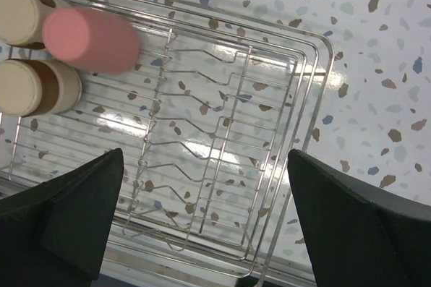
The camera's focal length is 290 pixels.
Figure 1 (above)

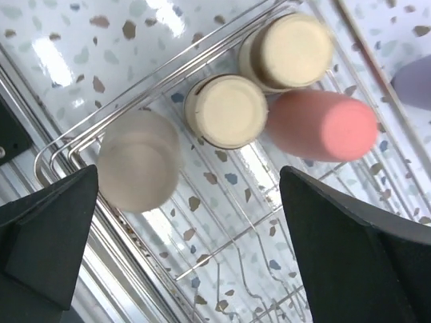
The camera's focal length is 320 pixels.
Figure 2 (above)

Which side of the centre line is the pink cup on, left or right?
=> Right.
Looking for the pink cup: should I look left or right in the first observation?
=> Left.
